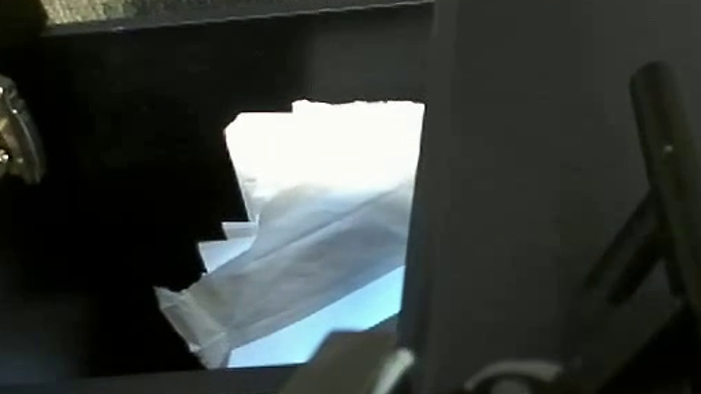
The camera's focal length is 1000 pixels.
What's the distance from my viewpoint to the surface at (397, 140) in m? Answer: 0.748
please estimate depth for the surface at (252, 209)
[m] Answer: 0.789
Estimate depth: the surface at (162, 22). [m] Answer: 0.755
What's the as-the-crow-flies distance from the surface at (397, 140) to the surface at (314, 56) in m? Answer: 0.084
